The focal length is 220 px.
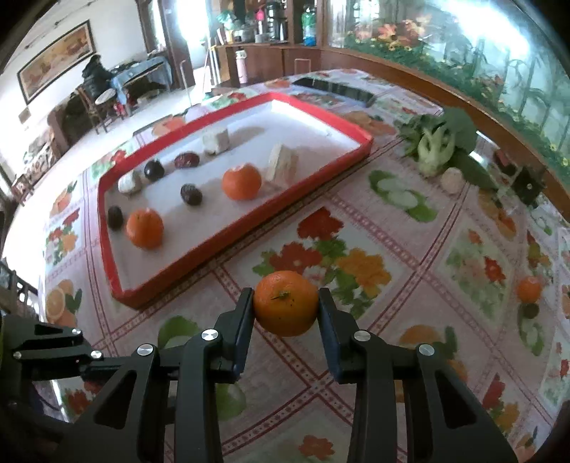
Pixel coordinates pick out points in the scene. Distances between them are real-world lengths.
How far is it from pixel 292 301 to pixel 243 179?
12.0 cm

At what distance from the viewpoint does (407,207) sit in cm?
19.2

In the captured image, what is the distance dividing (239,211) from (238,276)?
62 mm

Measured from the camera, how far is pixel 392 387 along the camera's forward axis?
48 mm

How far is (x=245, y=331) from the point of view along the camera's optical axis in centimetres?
8.5

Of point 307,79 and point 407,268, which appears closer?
point 407,268

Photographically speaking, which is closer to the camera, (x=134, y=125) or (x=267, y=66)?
(x=267, y=66)

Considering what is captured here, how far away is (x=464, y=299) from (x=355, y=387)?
12.2cm

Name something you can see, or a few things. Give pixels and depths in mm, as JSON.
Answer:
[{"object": "red-edged tray", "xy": [221, 242], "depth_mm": 157}, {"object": "flowered tablecloth", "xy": [409, 249], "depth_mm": 167}, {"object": "leafy green vegetable", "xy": [436, 150], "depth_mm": 198}]

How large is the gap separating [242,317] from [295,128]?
0.259 metres

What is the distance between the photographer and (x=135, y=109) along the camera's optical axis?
2479mm

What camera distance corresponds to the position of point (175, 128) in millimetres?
293

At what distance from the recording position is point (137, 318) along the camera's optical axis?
141mm

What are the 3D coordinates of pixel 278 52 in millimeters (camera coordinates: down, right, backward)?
(-1170, -33, -1019)

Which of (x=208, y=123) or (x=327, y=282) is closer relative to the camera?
(x=327, y=282)

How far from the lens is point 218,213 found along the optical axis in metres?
0.193

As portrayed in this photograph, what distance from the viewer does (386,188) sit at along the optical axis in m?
0.207

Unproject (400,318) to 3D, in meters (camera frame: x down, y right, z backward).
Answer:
(0.060, 0.087, -0.137)
